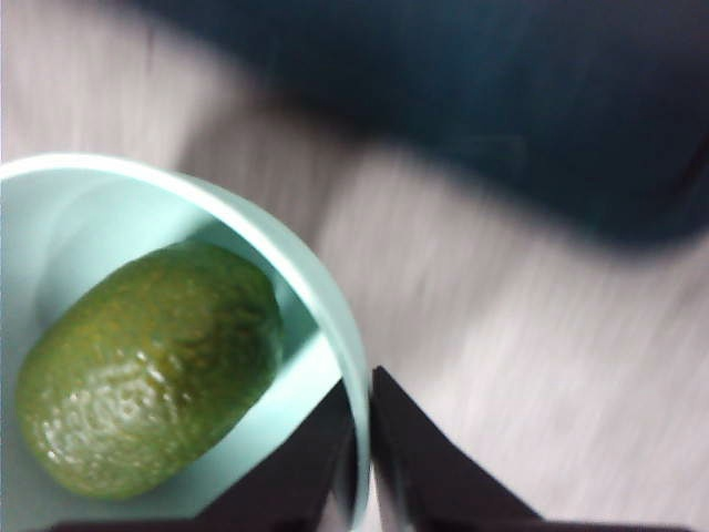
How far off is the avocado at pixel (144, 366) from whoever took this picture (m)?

about 0.111m

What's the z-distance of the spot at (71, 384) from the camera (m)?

about 0.112m

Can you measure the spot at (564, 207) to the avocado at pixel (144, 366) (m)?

about 0.124m

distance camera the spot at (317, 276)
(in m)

about 0.123m

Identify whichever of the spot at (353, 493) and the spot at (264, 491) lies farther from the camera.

the spot at (353, 493)

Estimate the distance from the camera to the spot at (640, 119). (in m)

about 0.143m

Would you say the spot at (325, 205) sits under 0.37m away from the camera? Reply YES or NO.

YES

